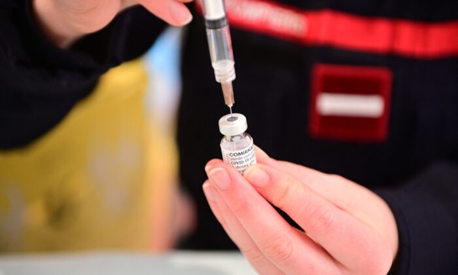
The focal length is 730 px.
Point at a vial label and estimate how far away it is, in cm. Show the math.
Pixel: (240, 158)
Edges: (222, 159), (255, 156)
Size in pixels = sqrt((255 - 222)^2 + (159 - 156)^2) = 33 px
Actual size ≈ 1.6 cm
Distance = focal length * actual size / size in pixels = 730 * 1.6 / 33 = 35.4 cm
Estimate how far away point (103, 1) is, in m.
0.384
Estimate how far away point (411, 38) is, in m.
0.471
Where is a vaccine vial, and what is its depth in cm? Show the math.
Pixel: (236, 142)
Edges: (229, 114), (243, 173)
Size in pixels = sqrt((243 - 229)^2 + (173 - 114)^2) = 61 px
Actual size ≈ 3.0 cm
Distance = focal length * actual size / size in pixels = 730 * 3.0 / 61 = 35.9 cm
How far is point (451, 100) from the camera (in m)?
0.464
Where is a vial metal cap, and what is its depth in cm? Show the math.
Pixel: (233, 124)
Edges: (219, 126), (246, 122)
Size in pixels = sqrt((246 - 219)^2 + (126 - 122)^2) = 27 px
Actual size ≈ 1.3 cm
Distance = focal length * actual size / size in pixels = 730 * 1.3 / 27 = 35.1 cm
